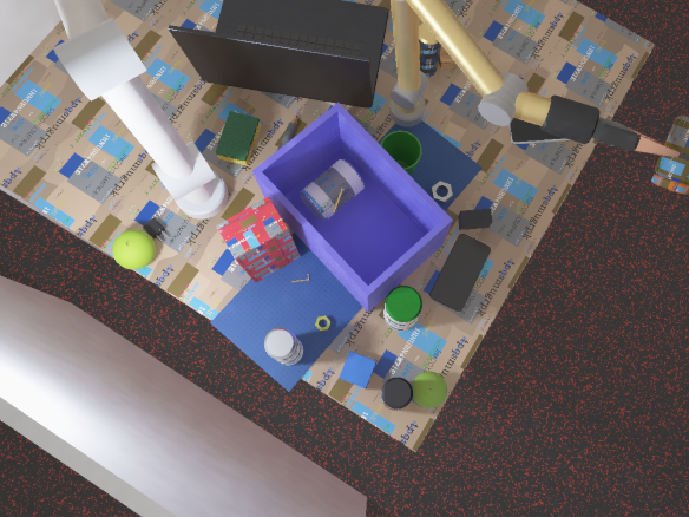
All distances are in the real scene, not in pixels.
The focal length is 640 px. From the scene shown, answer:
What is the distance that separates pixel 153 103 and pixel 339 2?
1.975 ft

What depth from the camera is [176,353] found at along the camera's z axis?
2.10 m

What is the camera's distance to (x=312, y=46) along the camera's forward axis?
136.7cm

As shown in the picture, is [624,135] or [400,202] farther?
[400,202]

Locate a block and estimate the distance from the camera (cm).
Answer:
[358, 370], 117.7 cm

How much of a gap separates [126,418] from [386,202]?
0.61 meters

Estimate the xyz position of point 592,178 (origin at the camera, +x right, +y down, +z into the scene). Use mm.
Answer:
(881, -283, 2187)

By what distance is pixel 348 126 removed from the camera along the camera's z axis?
1.17m

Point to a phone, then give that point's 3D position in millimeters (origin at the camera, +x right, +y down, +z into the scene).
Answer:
(460, 272), at (229, 27, 1239)

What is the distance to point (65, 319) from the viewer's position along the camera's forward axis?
1.72m

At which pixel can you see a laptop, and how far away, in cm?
(286, 60), 118.1 cm

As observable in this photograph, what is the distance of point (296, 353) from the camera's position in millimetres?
1136

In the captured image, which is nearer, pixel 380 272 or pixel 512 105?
pixel 512 105

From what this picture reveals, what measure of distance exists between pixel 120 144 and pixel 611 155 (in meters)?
1.66

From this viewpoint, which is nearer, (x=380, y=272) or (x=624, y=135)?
(x=624, y=135)

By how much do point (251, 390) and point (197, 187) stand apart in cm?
104.0

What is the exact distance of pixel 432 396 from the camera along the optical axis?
1134 mm

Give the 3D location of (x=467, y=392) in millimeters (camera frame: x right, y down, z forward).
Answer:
(398, 431, 2030)

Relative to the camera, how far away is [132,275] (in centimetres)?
217.2

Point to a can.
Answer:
(283, 346)

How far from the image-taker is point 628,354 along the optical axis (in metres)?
2.03
